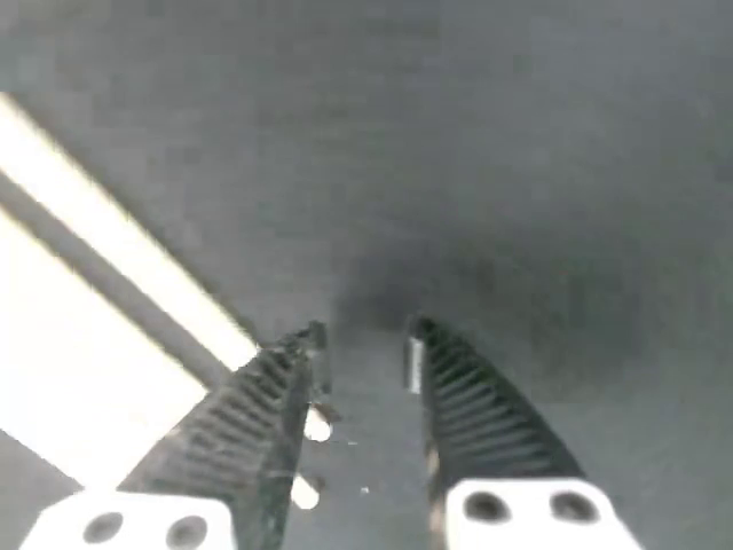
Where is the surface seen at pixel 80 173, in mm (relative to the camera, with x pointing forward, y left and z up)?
(116, 62, 21)

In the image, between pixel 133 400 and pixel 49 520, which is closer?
pixel 49 520

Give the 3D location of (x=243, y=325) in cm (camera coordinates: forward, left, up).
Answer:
(13.2, 2.9, -1.5)

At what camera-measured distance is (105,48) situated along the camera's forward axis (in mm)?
105

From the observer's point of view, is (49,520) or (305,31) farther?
(305,31)

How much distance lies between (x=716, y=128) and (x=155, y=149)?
0.119m

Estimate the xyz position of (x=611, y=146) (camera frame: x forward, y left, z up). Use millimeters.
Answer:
(111, -54, 26)

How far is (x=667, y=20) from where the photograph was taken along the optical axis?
101mm

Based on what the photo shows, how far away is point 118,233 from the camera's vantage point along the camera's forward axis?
0.122 meters

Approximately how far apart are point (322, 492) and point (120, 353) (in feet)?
0.231

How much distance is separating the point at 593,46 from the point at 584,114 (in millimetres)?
13

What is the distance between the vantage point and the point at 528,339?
132mm

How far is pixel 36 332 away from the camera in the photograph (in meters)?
0.134

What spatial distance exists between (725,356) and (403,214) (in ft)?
0.300

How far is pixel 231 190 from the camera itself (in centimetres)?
11.7

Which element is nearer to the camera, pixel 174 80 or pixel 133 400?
pixel 174 80

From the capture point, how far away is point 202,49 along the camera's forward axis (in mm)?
105

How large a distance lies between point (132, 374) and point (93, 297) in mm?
24

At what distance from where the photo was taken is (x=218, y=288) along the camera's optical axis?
0.418 ft

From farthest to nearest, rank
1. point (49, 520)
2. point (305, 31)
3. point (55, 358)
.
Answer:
point (55, 358), point (305, 31), point (49, 520)

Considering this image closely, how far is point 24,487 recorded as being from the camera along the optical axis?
157mm

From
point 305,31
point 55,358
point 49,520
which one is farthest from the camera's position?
point 55,358

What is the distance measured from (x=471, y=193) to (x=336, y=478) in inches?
3.63
